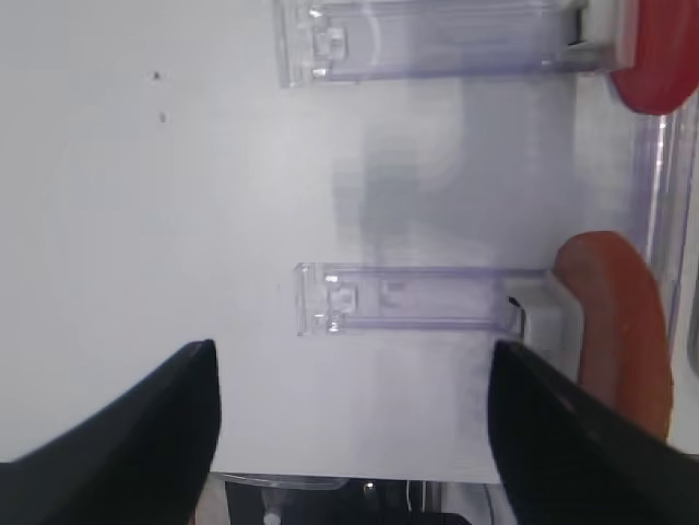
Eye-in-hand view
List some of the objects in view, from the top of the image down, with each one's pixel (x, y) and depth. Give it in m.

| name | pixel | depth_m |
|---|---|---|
| red plastic object | [665, 72] | 0.187 |
| orange plastic object | [625, 362] | 0.183 |

